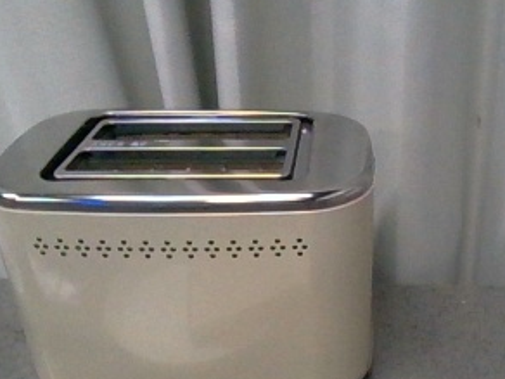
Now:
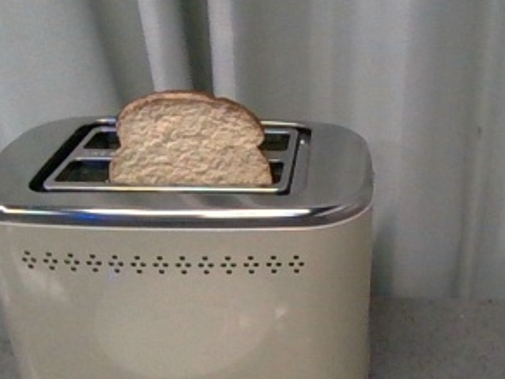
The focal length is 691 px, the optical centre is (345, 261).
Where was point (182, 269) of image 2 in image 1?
[189, 253]
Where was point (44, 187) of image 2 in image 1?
[54, 176]
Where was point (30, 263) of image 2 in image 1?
[42, 250]
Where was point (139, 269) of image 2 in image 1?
[147, 253]
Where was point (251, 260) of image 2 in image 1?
[256, 244]
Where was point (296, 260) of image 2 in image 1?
[299, 243]
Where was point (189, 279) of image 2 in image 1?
[195, 263]
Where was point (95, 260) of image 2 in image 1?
[105, 246]
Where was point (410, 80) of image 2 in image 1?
[410, 70]
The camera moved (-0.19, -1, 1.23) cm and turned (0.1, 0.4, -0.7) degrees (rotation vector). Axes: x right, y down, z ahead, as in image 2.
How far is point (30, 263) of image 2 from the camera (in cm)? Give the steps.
Match in image 1: (42, 250)
Lens distortion: small
With the camera's turn undone = (42, 250) rotated by (-0.1, -0.4, 0.7) degrees = (36, 247)
Disparity in y = 247 − 263 = -16 px
Pixels from centre = 247 − 261 = -14 px
Depth = (focal length × move down − pixels from centre × move ahead) ÷ disparity = (691 × (-1) − (-14) × 1.23) ÷ (-16) = (-691 − (-17.22)) ÷ (-16) = -673.78 ÷ (-16) = 42.1 cm
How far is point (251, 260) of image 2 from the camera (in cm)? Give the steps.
Match in image 1: (256, 244)
Lens distortion: small
With the camera's turn undone = (256, 244) rotated by (-0.1, -0.4, 0.7) degrees = (251, 244)
Disparity in y = 244 − 260 = -16 px
Pixels from centre = 244 − 261 = -17 px
Depth = (focal length × move down − pixels from centre × move ahead) ÷ disparity = (691 × (-1) − (-17) × 1.23) ÷ (-16) = (-691 − (-20.91)) ÷ (-16) = -670.09 ÷ (-16) = 41.9 cm
